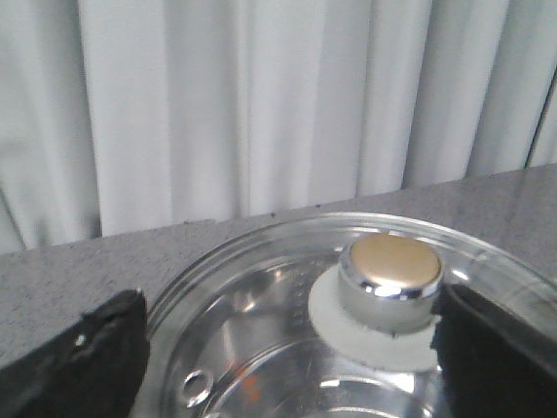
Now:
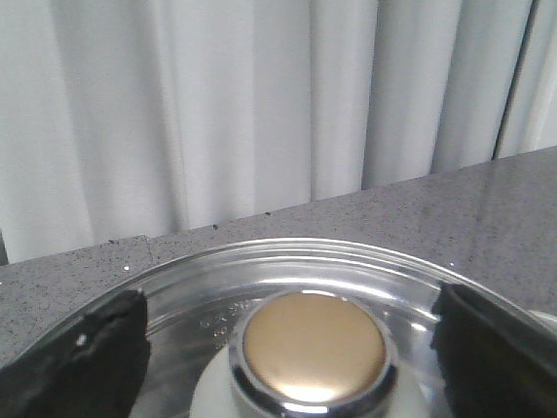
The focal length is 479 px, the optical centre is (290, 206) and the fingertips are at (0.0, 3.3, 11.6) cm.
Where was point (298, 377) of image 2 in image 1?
[385, 275]
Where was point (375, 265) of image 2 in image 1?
[420, 237]
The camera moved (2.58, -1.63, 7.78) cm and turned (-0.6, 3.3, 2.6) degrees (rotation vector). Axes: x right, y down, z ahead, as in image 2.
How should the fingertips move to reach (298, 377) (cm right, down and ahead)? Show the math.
Match in image 1: (385, 275)
Lens distortion: small
Without the rotation = (385, 275) rotated by (0.6, -3.3, -2.6) degrees = (359, 266)
Shift in y = 266 - 377 = -111 px
Pixels from centre = 266 - 206 = 60 px
Depth = (focal length × move down - pixels from centre × move ahead) / shift = (479 × (-1.63) - 60 × 7.78) / (-111) = (-780.77 - 466.8) / (-111) = -1247.57 / (-111) = 11.2 cm
Right of the camera = (x - centre x) × depth / focal length = (298 - 290) × 11.2 / 479 = 0.2 cm
Down from the camera = (y - centre y) × depth / focal length = (377 - 206) × 11.2 / 479 = 4.0 cm
From the fingertips = (right, down, depth) - fingertips = (0.2, 4.0, 11.2) - (0.0, 3.3, 11.6) = (0.2, 0.7, -0.4) cm
Between the fingers? yes
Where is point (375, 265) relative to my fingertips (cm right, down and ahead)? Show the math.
Match in image 1: (420, 237)
Lens distortion: small
Without the rotation = (420, 237) rotated by (0.6, -3.3, -2.6) degrees = (392, 226)
Shift in y = 226 - 265 = -39 px
Pixels from centre = 226 - 206 = 20 px
Depth = (focal length × move down - pixels from centre × move ahead) / shift = (479 × (-1.63) - 20 × 7.78) / (-39) = (-780.77 - 155.6) / (-39) = -936.37 / (-39) = 24.0 cm
Right of the camera = (x - centre x) × depth / focal length = (375 - 290) × 24.0 / 479 = 4.3 cm
Down from the camera = (y - centre y) × depth / focal length = (265 - 206) × 24.0 / 479 = 3.0 cm
From the fingertips = (right, down, depth) - fingertips = (4.3, 3.0, 24.0) - (0.0, 3.3, 11.6) = (4.3, -0.3, 12.4) cm
Between the fingers? no
